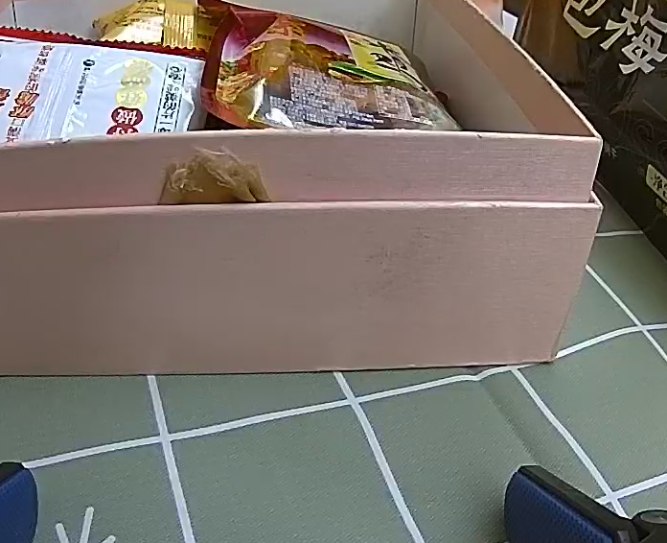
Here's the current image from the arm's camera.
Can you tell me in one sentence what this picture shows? A pink box holding several wrapped packets sits on a grey-green surface with a white line grid, with dark blue gripper tips at the bottom edge.
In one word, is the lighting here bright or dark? Bright
Report the point-to-point distance between point (243, 365) and the red-brown packet at (318, 80). 3.7 inches
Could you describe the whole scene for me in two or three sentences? An open pink box with a torn patch on its front holds colourful packets, including a white one and a red-brown one. It stands on a grey-green covering patterned with white lines, next to a dark package with large Chinese characters. Two dark blue gripper tips poke in at the bottom of the view.
depth of the red-brown packet at (318, 80) 8.6 inches
